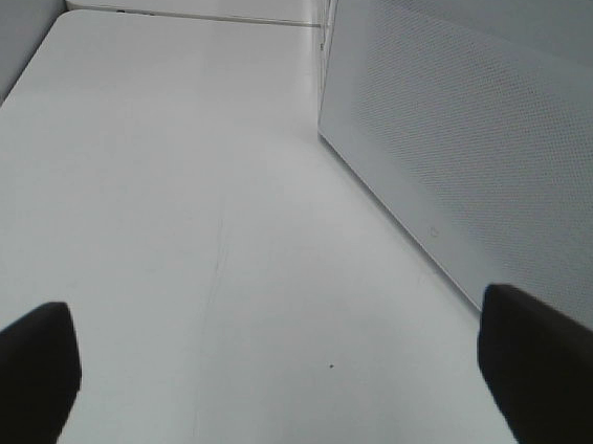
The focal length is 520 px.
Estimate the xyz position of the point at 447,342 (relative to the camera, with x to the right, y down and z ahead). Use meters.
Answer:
(0.109, 0.087, 0.381)

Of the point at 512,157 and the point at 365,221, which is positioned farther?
the point at 365,221

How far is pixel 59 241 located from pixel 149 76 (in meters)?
0.245

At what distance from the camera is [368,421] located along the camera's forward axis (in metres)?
0.340

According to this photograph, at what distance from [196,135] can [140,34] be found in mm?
216

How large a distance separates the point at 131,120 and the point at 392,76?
0.275 m

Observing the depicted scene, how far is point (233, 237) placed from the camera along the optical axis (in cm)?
43.3

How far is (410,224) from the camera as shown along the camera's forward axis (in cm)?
44.8

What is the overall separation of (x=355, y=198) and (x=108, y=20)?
42.6 centimetres

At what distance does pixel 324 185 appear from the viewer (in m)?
0.480

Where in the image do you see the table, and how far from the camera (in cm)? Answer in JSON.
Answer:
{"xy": [159, 207], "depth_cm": 45.0}

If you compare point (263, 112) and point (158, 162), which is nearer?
point (158, 162)

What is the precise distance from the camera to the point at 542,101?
0.296 m

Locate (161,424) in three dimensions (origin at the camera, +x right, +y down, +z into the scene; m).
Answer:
(-0.085, 0.127, 0.329)

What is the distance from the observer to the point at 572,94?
28.0 centimetres

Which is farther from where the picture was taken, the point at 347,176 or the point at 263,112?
the point at 263,112

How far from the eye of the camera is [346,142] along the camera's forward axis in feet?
1.622

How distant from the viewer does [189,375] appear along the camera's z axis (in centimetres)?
35.1
